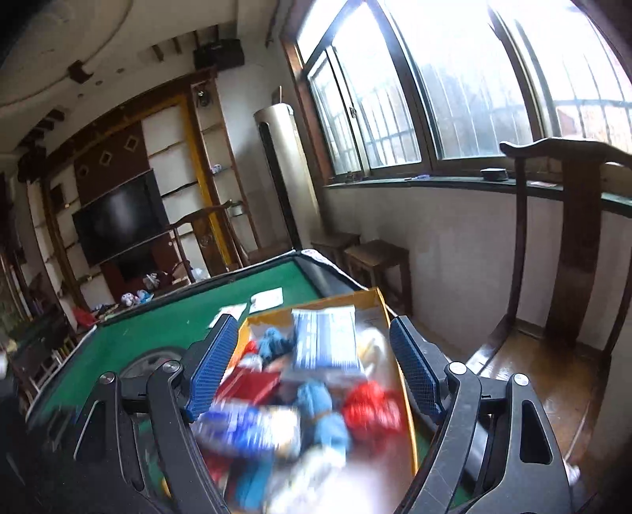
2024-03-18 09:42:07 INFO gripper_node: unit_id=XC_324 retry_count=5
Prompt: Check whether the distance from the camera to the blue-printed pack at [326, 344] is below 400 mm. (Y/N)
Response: Y

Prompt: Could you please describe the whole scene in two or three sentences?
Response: A box full of assorted small items, including plastic packs and bundles of blue and red material, sits on a green-topped table between two black gripper jaws with blue pads. Around it is a room with wooden chairs and stools, large bright windows, and a wall unit holding a dark television. A tall, light-coloured cabinet-like unit stands in the corner.

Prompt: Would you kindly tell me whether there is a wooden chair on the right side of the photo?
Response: Yes, there is.

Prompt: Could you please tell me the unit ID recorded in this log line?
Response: XC_324

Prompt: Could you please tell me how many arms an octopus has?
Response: Eight arms

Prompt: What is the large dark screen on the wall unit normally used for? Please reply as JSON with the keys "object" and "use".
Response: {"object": "television", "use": "watching programmes and videos"}

